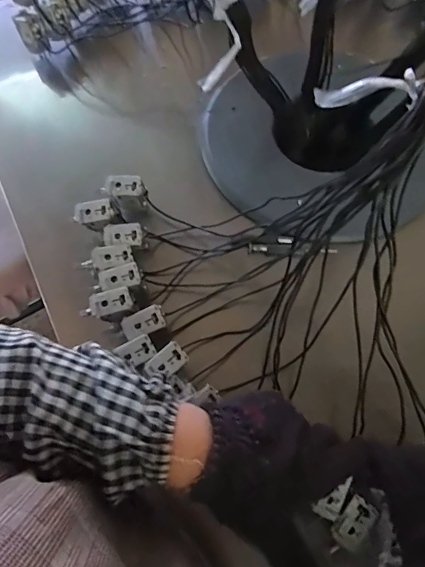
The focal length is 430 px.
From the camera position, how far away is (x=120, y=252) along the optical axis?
43.4 cm

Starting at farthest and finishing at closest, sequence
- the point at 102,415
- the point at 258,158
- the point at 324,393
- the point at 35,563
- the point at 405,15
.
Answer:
the point at 405,15, the point at 258,158, the point at 324,393, the point at 102,415, the point at 35,563

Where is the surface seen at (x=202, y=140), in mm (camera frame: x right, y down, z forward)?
(-14, -195, 581)

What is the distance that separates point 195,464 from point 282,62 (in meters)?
0.517

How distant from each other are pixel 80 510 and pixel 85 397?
0.221 feet

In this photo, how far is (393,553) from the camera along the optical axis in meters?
0.331

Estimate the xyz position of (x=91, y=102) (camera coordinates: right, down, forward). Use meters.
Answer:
(-0.179, -0.266, 0.629)

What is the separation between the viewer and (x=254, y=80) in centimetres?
48.6

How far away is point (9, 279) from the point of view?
80.7 centimetres

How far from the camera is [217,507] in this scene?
0.970ft

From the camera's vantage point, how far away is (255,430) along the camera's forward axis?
303mm

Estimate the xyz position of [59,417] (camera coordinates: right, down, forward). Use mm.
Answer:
(-97, 85, 271)

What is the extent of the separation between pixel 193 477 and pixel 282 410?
8.6cm

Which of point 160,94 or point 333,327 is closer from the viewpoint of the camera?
point 333,327

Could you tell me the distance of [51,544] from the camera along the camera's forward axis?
21.8 cm

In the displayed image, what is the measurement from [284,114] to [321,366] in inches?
12.82

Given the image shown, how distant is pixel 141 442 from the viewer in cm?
27.3

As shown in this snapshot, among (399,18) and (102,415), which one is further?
(399,18)

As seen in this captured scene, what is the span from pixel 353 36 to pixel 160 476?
745mm

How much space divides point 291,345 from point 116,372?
10.48 inches

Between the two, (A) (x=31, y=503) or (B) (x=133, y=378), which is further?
(B) (x=133, y=378)

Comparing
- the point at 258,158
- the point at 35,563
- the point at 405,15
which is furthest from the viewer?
the point at 405,15

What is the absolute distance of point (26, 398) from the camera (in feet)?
0.902
